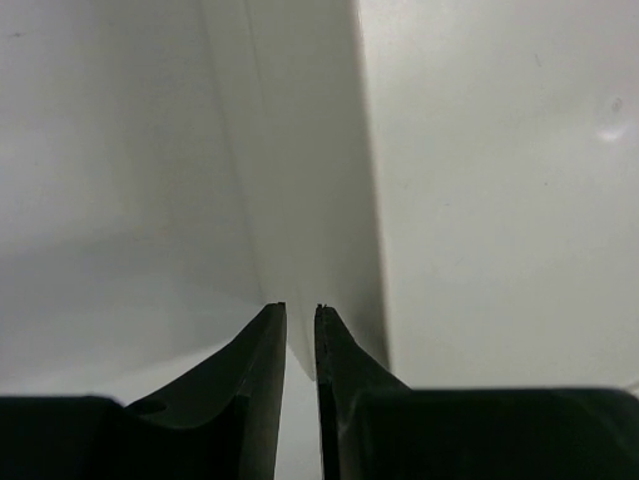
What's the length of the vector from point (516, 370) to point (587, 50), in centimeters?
9.2
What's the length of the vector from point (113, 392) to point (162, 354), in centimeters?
3.4
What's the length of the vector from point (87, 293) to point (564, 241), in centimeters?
21.9
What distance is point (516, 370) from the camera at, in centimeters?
15.1
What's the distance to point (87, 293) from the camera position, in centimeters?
24.9
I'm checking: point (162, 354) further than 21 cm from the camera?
Yes
